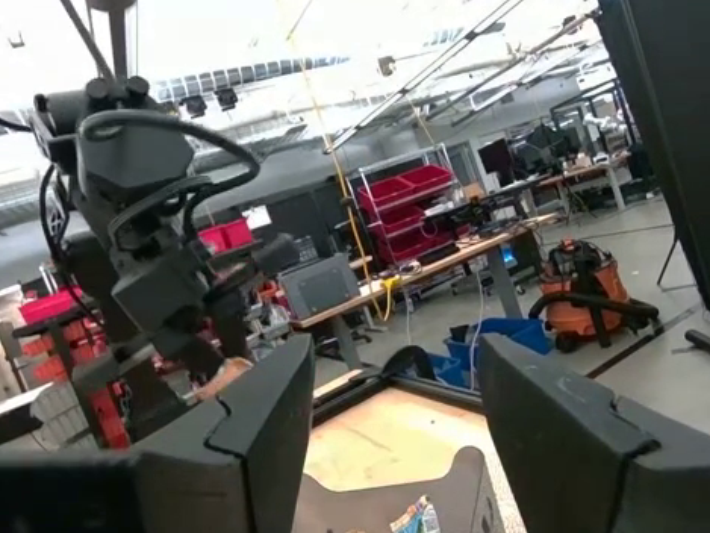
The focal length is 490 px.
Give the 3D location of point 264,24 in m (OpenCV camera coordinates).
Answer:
(-0.783, -2.079, 4.207)

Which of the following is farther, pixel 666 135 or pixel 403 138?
pixel 403 138

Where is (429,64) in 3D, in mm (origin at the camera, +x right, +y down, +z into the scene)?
(830, -2263, 5497)

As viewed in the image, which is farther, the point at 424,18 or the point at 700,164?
the point at 424,18

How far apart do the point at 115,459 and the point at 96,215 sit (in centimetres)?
35.5

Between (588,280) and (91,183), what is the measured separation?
2.902 metres

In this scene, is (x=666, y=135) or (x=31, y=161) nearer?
(x=666, y=135)

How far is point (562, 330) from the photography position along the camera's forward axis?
294.5 centimetres

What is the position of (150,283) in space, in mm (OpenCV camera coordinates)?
(-133, 11, 316)

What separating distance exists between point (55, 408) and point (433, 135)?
4666mm

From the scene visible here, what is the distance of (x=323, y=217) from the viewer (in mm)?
5526

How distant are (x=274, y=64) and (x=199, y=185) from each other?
15.984 ft

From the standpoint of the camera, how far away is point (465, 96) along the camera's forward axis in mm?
5719

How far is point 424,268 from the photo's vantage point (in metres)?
2.749

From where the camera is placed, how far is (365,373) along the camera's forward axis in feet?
2.933

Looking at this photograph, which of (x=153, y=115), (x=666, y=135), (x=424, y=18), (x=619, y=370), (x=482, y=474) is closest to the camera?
(x=153, y=115)

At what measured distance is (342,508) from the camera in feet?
1.411

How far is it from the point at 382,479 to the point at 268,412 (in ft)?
1.770

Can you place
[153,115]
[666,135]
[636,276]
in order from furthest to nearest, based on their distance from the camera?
[636,276], [666,135], [153,115]

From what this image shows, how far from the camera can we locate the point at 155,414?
648mm

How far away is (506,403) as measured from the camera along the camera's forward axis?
0.091 meters

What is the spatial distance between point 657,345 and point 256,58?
4029mm

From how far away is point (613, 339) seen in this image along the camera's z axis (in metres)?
2.828
